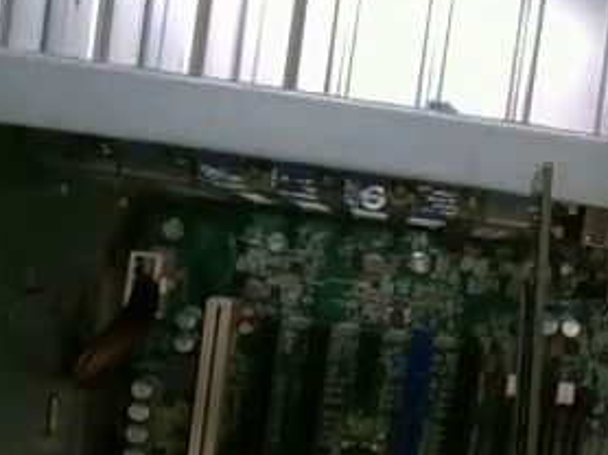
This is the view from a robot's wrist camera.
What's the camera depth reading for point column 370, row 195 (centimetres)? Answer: 26.1 cm
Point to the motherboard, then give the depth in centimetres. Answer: column 340, row 436, 35.3 cm
